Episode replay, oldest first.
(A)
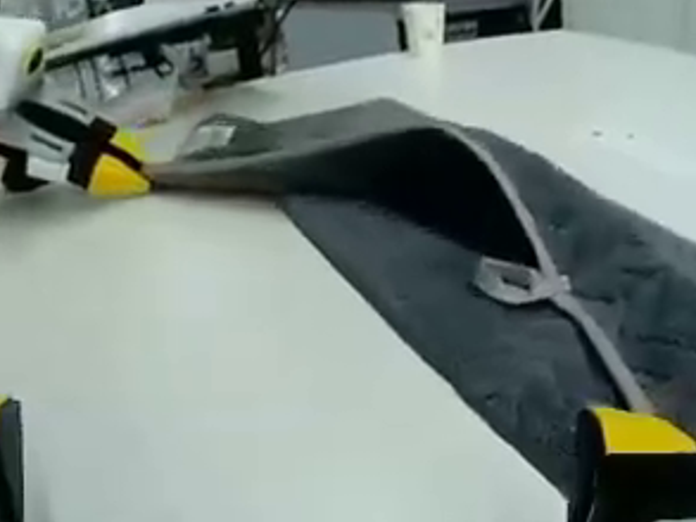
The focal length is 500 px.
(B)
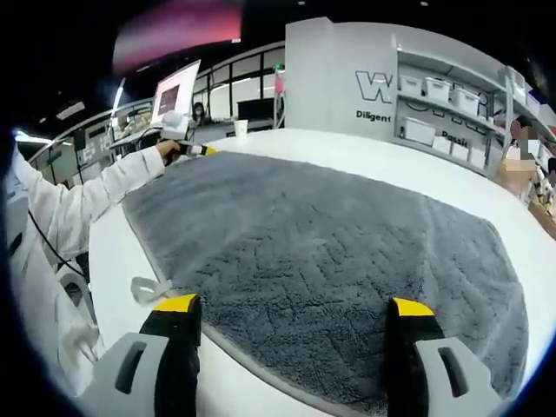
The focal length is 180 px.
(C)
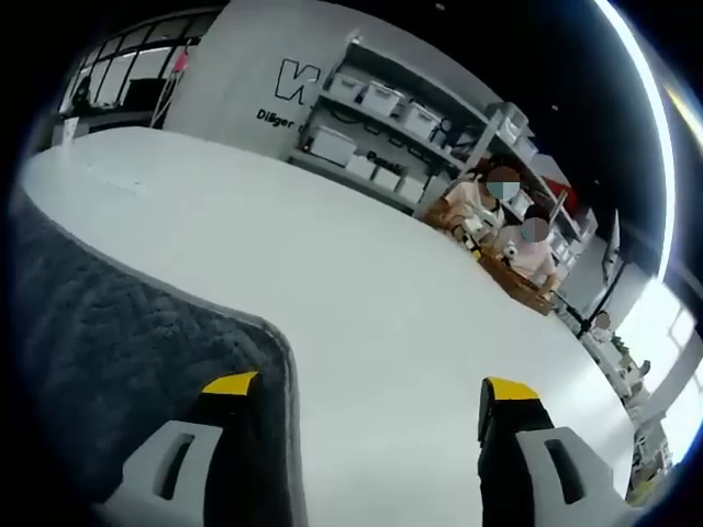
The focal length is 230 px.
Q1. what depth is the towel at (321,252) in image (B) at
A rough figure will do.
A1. The depth is 6 inches.

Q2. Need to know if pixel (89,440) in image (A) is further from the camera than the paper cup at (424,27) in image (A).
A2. no

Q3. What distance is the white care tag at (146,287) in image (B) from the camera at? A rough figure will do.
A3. Approximately 4 inches.

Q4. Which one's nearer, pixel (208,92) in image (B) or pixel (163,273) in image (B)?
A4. It's pixel (163,273) in image (B).

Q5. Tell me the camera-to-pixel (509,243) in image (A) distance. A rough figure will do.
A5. Roughly 10 inches.

